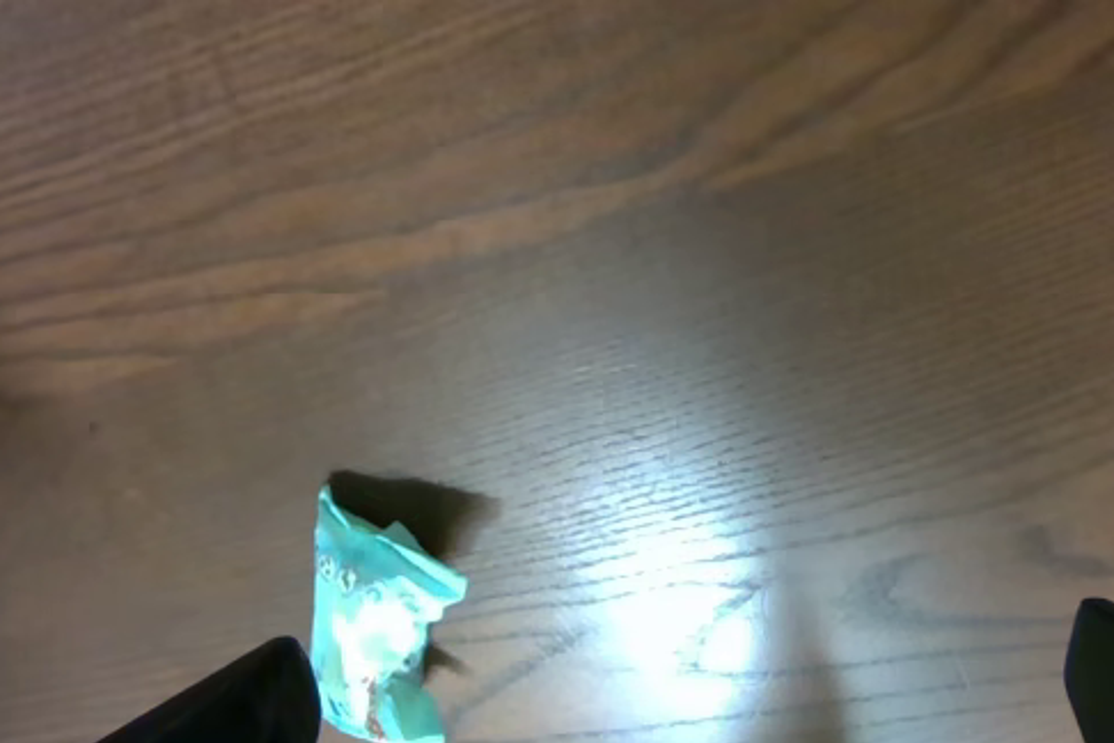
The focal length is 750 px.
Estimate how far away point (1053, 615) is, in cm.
34.3
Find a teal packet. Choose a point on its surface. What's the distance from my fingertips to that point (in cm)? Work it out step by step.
Where the fingertips would meet: pixel (668, 683), depth ≈ 9.5 cm
Teal packet: pixel (388, 588), depth ≈ 31.4 cm
Forward = object depth - fingertip depth = 31.4 - 9.5 = 21.9 cm
Right of the fingertips ≈ -11.9 cm
Down from the fingertips ≈ 4.1 cm
Total distance = sqrt(forward^2 + right^2 + down^2) = sqrt(21.9^2 + (-11.9)^2 + 4.1^2) = 25.3 cm
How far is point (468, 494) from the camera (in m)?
0.343
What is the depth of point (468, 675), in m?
0.376
